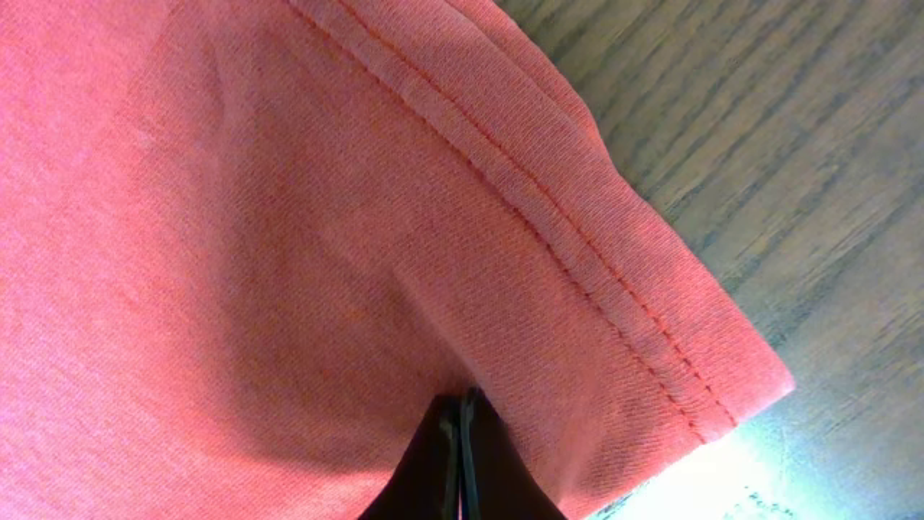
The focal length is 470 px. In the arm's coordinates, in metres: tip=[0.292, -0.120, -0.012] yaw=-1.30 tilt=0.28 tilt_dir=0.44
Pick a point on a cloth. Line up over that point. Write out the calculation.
Cloth: pixel (332, 233)
Spot straight below the gripper: (457, 425)
Gap right in the image ≈ -0.023 m
Gap up in the image ≈ 0.040 m
Image right, in the arm's axes = (cos(yaw), sin(yaw)) = (cos(-1.30), sin(-1.30)) = (0.267, -0.964)
Image up, in the arm's axes = (-sin(yaw), cos(yaw)) = (0.964, 0.267)
Move = gap right × image right + gap up × image up = -0.023 × (0.267, -0.964) + 0.040 × (0.964, 0.267) = (0.032, 0.033) m
Target = tip + move = (0.292, -0.120) + (0.032, 0.033) = (0.324, -0.087) m
Length of the move = √(0.032² + 0.033²) = 0.046 m
Lined up to begin with (within 0.02 m)? 0.046 ≥ 0.02, so no
